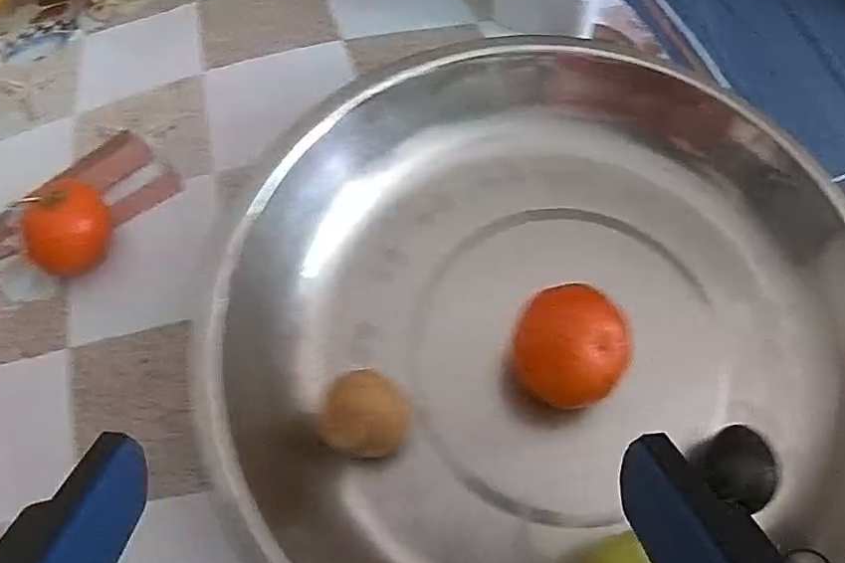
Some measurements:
### Check whether the width of the big orange at pixel (572, 338) is under 7 cm.
A) Yes
B) No
A) Yes

### Which is nearer in depth, the big orange at pixel (572, 338) or the steel bowl at pixel (462, 181)?
A) the steel bowl
B) the big orange
B) the big orange

